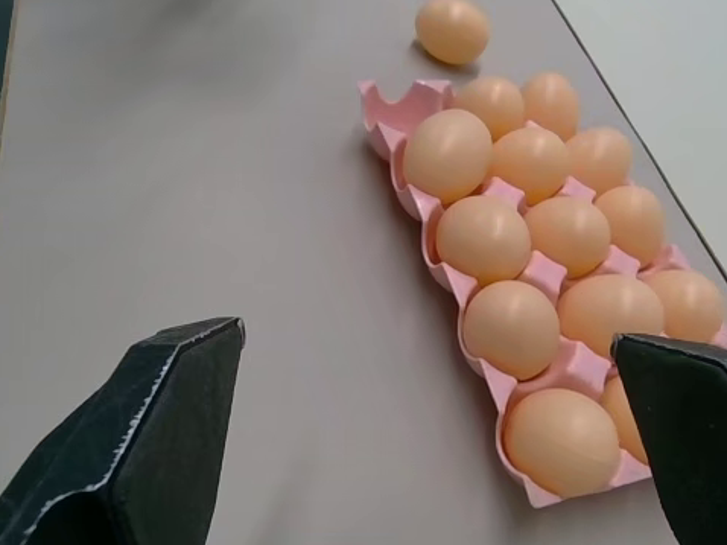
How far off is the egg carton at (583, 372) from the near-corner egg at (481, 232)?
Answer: Estimated: 2.8 in.
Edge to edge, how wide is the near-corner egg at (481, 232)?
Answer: About 1.6 in, judging by the image.
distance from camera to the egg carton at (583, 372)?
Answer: It's 9.5 in away.
